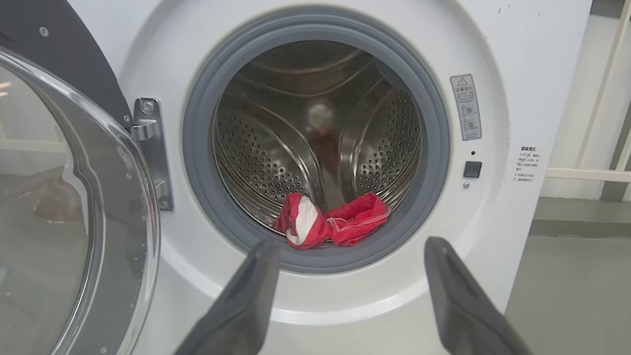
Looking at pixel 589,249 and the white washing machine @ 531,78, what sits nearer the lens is the white washing machine @ 531,78.
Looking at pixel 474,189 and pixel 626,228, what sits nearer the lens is pixel 474,189.
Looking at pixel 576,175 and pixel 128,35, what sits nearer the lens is pixel 128,35.
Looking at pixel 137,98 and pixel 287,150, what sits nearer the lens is pixel 137,98.
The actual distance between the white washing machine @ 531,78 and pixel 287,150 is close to 52.7 centimeters.
